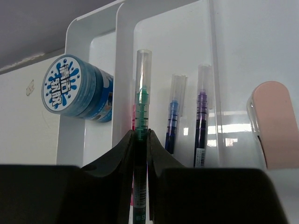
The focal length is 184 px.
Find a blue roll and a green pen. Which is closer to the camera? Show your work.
Blue roll: pixel (74, 88), depth: about 17.8 cm
Green pen: pixel (142, 100), depth: about 13.3 cm
Depths: 13.3 < 17.8
Answer: green pen
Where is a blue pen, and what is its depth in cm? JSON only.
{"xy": [173, 116], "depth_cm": 19.4}
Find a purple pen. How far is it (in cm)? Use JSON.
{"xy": [202, 116], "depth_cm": 17.8}
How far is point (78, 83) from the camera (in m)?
0.177
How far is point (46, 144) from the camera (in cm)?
29.6
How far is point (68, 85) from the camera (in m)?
0.184
